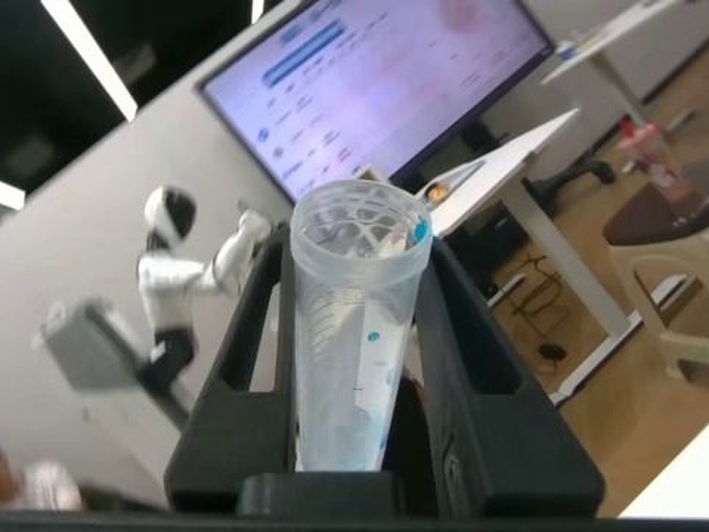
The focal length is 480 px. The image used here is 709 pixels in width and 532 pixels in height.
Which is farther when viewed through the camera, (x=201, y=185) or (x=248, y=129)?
(x=201, y=185)

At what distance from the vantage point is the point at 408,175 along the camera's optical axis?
2888 mm

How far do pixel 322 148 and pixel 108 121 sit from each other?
297.8cm

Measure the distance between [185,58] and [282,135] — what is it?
2.549m

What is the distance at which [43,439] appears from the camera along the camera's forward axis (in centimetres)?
272.9

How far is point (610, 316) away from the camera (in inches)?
64.89

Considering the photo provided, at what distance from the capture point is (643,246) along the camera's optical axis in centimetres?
118.9

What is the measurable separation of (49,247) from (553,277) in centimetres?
290.5

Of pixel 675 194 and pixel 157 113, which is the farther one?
pixel 157 113

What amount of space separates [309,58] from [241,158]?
749mm

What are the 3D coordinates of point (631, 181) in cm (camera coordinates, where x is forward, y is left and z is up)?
(270.9, -148.6, 46.0)

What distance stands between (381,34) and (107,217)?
203.1cm

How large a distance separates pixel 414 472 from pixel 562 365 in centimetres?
118.0

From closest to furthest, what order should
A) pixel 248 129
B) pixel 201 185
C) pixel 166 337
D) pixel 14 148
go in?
1. pixel 166 337
2. pixel 248 129
3. pixel 201 185
4. pixel 14 148

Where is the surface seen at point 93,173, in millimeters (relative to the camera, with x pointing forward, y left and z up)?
(2895, 1668, 592)

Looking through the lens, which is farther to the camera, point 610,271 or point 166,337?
point 610,271

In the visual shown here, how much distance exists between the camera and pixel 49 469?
6.500ft

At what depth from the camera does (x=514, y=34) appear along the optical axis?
2987 mm

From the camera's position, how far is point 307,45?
2.776 meters

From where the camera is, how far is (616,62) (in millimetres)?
3640

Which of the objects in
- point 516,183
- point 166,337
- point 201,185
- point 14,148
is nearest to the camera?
point 516,183

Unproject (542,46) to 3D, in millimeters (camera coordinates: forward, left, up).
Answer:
(3019, -1144, 1345)

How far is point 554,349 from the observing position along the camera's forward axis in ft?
6.010
